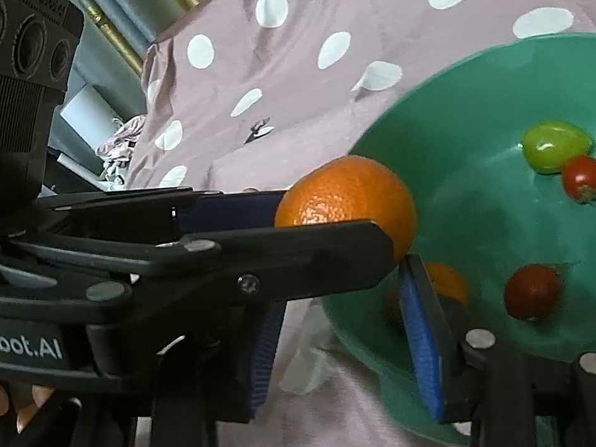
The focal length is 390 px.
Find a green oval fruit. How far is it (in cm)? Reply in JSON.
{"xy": [550, 144], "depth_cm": 21.3}
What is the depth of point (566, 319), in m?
0.159
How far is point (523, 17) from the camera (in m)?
0.370
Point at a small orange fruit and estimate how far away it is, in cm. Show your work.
Position in the image: (351, 186)
Endpoints: (294, 184), (415, 219)
Apparent size = √((415 − 294)² + (219 − 184)²) = 126 px
Real size ≈ 3.9 cm
Depth = focal length × real size ÷ apparent size = 390 × 3.9 ÷ 126 = 12.1 cm
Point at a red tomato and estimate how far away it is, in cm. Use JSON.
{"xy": [585, 181], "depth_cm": 18.7}
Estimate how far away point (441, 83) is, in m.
0.242
